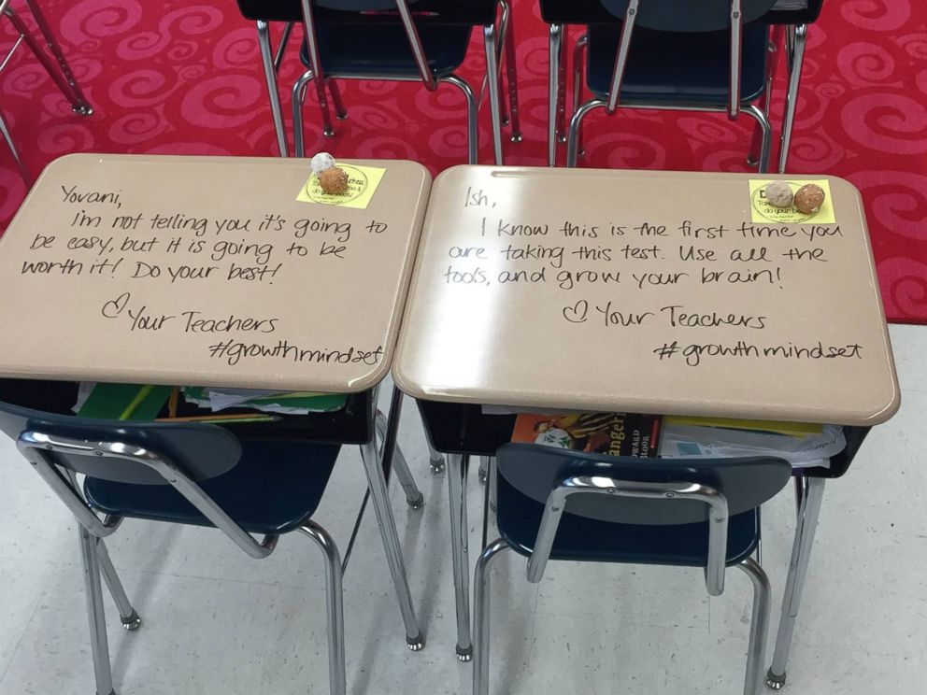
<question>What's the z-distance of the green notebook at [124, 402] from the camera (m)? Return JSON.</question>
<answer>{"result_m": 1.83}</answer>
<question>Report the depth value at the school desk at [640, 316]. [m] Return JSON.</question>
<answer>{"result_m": 1.71}</answer>
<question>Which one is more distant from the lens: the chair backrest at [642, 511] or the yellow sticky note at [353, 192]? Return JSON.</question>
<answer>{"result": "yellow sticky note"}</answer>
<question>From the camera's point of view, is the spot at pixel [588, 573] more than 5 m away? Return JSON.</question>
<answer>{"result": false}</answer>
